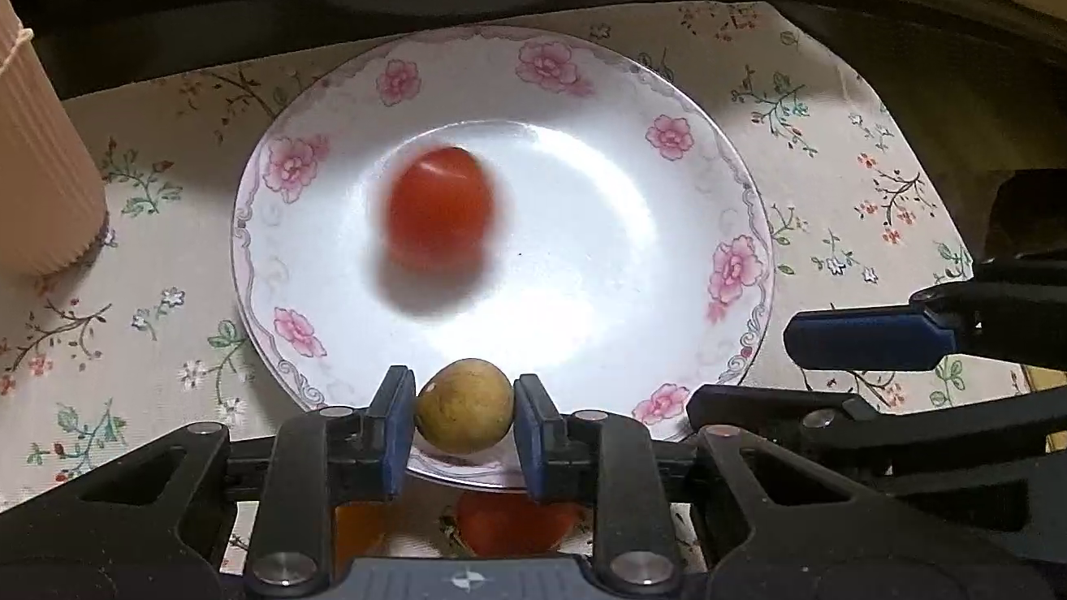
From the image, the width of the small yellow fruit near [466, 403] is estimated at 2.4 centimetres.
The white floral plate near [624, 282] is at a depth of 21.2 centimetres.
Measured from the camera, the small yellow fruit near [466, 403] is 13.9 centimetres away.
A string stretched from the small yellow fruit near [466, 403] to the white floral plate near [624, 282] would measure 9.5 centimetres.
